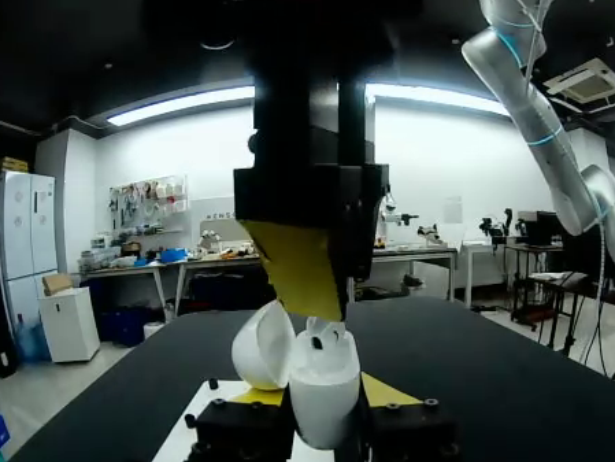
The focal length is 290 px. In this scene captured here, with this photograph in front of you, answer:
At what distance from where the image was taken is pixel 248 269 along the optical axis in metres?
2.452

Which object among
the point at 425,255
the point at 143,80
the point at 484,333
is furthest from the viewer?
the point at 143,80

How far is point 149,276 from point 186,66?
238.4 cm

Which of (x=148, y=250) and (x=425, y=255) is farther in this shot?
(x=148, y=250)

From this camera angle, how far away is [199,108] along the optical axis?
3.177 m

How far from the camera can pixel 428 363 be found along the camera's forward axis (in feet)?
1.116

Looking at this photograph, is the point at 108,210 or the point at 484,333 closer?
the point at 484,333

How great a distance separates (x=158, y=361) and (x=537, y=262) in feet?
11.505

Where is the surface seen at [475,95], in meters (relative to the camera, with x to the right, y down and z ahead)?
(1.845, -1.615, 2.623)

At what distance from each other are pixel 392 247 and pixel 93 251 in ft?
10.330

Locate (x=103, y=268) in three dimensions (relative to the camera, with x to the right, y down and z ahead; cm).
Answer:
(-229.2, 32.7, 263.1)

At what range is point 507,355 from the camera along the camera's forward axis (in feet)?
1.034

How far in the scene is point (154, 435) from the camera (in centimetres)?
20.9

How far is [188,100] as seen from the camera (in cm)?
271.1

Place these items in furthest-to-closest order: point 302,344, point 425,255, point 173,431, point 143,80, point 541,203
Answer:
point 541,203 → point 143,80 → point 425,255 → point 173,431 → point 302,344

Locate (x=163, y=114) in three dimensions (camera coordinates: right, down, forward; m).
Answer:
(-1.840, -1.530, 3.168)

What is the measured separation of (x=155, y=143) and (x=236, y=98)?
47.38 inches

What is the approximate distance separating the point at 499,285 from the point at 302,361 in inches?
152.46

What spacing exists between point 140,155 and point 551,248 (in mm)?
4594

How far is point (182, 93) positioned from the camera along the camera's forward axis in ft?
9.016

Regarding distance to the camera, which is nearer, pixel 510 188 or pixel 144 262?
pixel 144 262

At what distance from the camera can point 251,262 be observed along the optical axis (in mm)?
2491

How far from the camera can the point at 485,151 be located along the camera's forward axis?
3122mm
